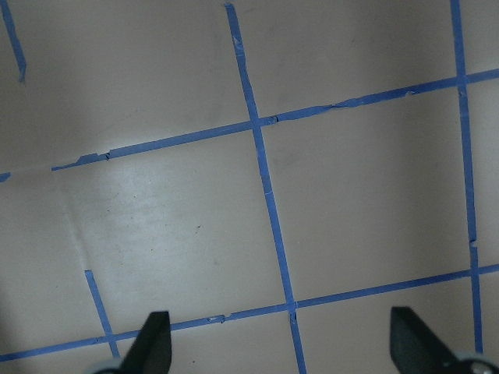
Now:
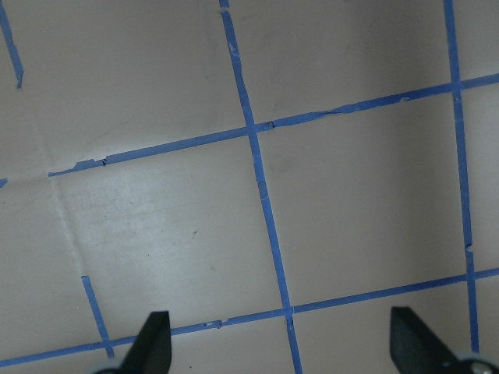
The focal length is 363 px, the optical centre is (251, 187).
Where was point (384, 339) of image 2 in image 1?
[388, 334]
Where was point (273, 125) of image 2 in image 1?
[277, 119]
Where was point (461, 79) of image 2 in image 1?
[467, 72]
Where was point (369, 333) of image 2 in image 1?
[372, 329]
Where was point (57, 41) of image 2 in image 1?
[60, 34]
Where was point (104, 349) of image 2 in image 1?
[107, 343]
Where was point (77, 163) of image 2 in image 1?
[81, 157]
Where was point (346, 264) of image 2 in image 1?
[350, 259]
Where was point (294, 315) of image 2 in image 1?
[297, 310]
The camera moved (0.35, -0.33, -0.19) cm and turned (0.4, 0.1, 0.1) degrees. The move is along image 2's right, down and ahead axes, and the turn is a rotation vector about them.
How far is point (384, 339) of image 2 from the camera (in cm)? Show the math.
Same point in image 1: (388, 334)
Lens distortion: small
Corrected for the turn = (388, 334) rotated by (-0.4, -0.1, -0.1) degrees = (388, 337)
Shift in x = 388 - 384 = 4 px, too small to triangulate
Depth by eye: about 48.6 cm
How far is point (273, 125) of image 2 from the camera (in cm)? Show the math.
Same point in image 1: (277, 119)
Lens distortion: small
Corrected for the turn = (277, 119) rotated by (-0.4, -0.1, -0.1) degrees = (276, 122)
Shift in x = 276 - 273 = 3 px, too small to triangulate
Depth by eye: about 42.4 cm
